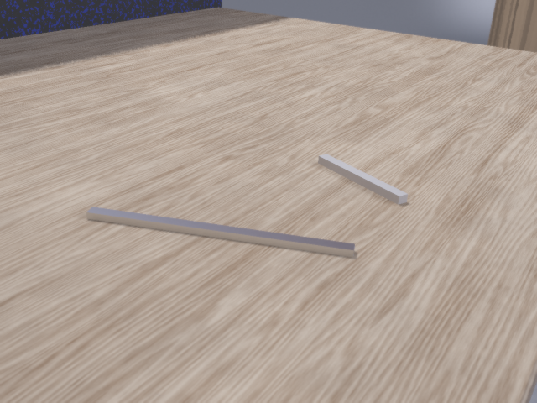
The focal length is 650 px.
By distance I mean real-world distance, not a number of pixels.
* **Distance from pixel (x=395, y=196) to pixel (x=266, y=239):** 11.7 centimeters
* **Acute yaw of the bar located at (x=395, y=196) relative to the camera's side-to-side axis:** 56 deg
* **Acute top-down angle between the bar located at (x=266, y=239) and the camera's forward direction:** 80 deg
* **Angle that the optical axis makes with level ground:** 24 deg
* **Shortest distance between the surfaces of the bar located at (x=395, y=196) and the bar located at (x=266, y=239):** 8.2 centimeters
